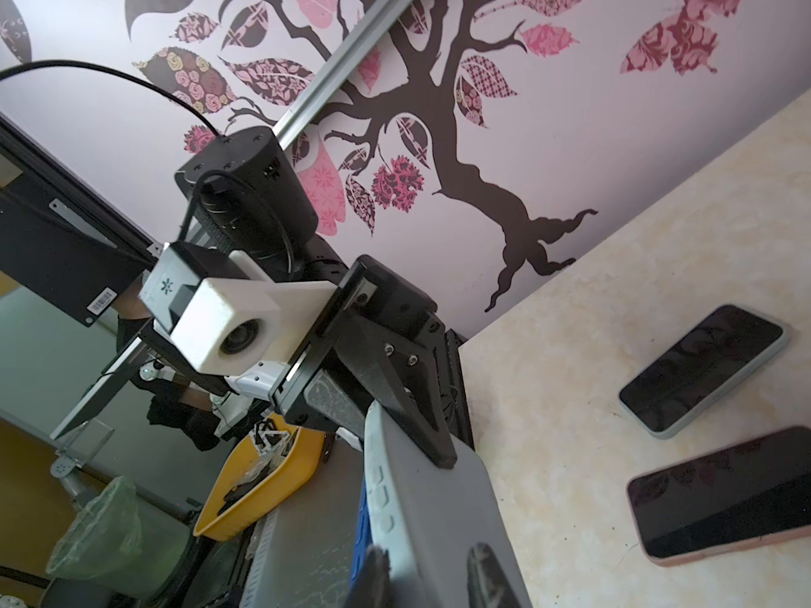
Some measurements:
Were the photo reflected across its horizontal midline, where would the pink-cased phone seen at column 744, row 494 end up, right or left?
right
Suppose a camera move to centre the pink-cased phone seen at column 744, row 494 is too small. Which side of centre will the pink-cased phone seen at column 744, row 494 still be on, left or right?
right
